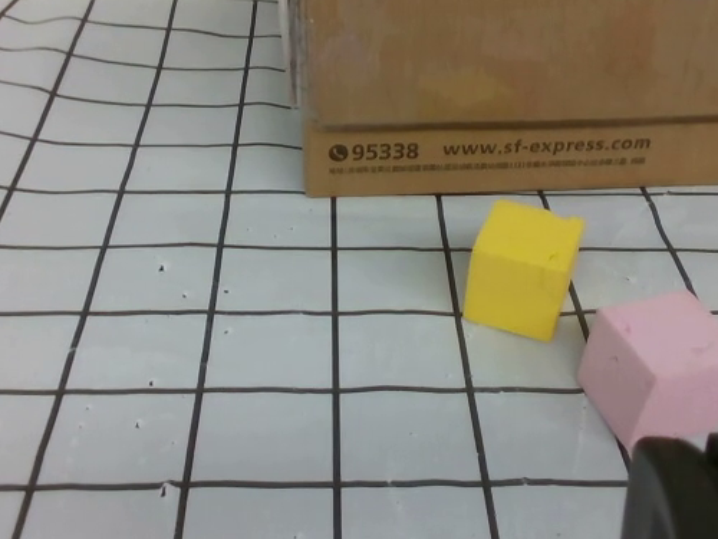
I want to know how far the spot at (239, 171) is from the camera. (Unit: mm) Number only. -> 420
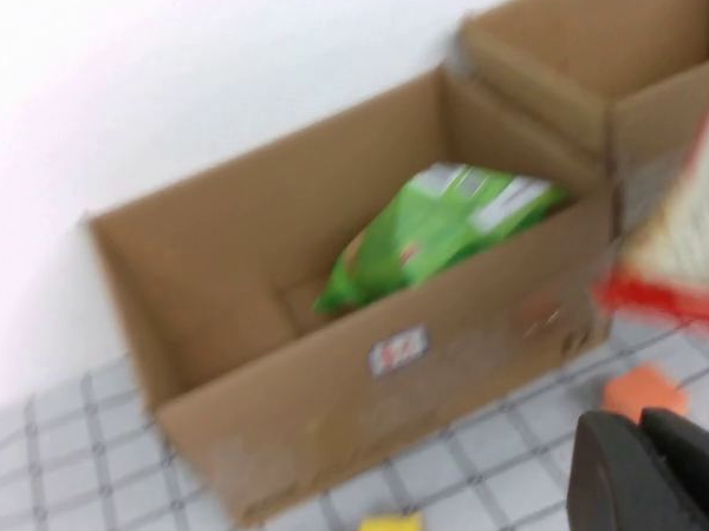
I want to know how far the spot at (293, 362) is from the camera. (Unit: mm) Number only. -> 391
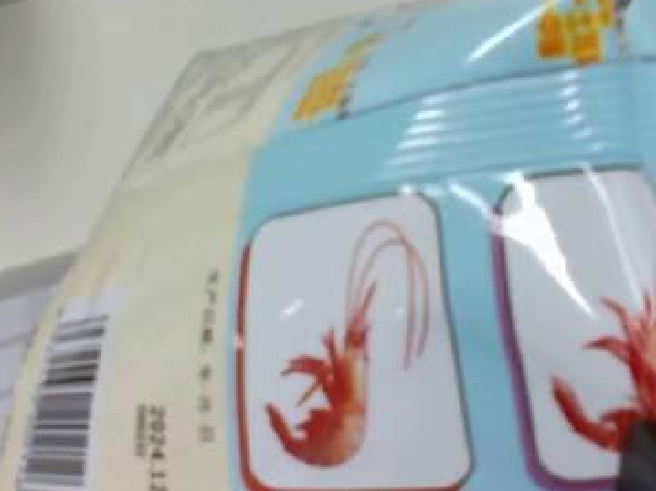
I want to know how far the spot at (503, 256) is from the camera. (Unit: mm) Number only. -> 135
